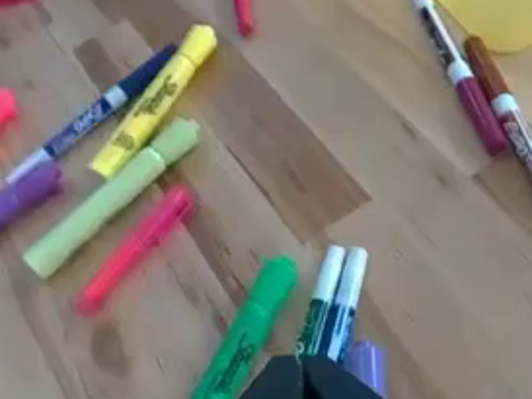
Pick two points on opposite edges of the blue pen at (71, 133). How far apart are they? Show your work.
Physical size: about 12.5 cm
Endpoints: (9, 181), (172, 55)
Size in pixels = sqrt((172 - 9)^2 + (181 - 55)^2) = 206 px
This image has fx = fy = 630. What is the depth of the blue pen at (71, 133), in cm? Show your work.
Distance from the camera = focal length * physical size / size in pixels = 630 * 12.5 / 206 = 38.2 cm
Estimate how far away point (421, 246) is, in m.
0.300
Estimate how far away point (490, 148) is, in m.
0.312
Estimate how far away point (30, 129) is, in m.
0.404
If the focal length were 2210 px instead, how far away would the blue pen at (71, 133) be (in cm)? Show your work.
Distance from the camera = focal length * physical size / size in pixels = 2210 * 12.5 / 206 = 134.1 cm
